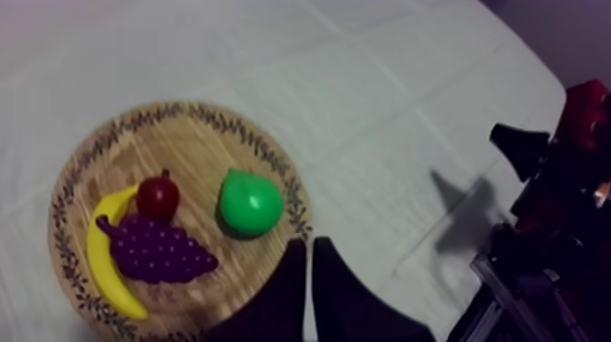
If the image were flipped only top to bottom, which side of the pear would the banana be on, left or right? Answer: left
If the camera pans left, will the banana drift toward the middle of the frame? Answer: yes
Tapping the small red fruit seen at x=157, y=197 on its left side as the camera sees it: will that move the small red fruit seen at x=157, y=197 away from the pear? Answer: no
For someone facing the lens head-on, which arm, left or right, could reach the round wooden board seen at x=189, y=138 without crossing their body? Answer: right
